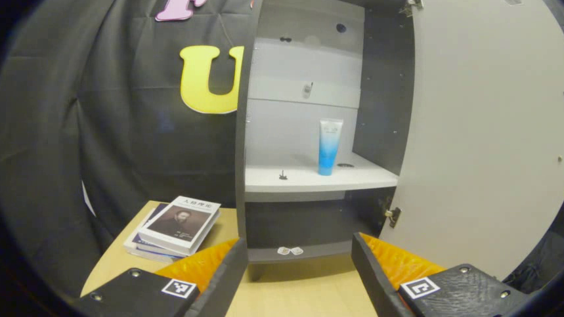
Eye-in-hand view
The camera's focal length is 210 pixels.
Along the viewing direction, how far away is the surface at x=155, y=159? [millimeters] Leave out the unit.
782
Distance of the surface at x=423, y=34 relative to the surface at x=155, y=159? [millimeters] Leave out the unit.
1037
Which one is less deep in the scene, the surface at x=320, y=2 or the surface at x=168, y=113?
surface at x=320, y=2
